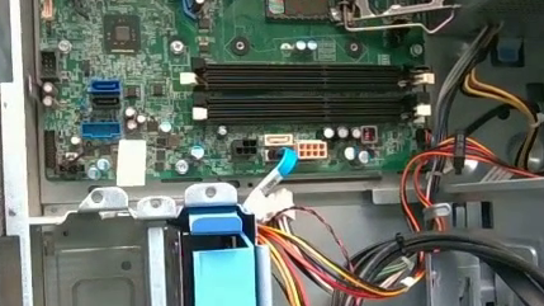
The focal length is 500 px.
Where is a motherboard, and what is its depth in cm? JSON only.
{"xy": [197, 50], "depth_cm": 30.4}
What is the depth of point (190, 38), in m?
0.303
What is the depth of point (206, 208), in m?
0.165
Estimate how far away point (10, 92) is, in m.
0.145
